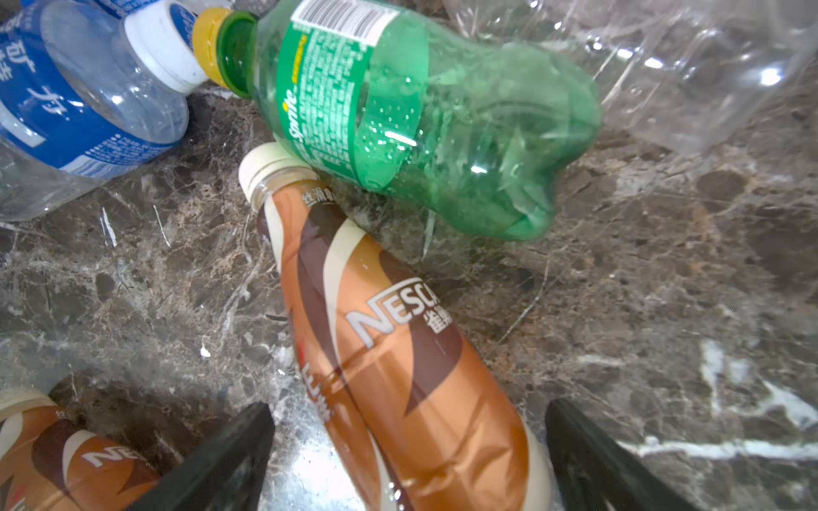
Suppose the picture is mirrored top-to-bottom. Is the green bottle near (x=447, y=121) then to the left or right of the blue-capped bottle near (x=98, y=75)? right
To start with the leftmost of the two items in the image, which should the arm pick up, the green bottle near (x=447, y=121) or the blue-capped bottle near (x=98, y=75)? the blue-capped bottle
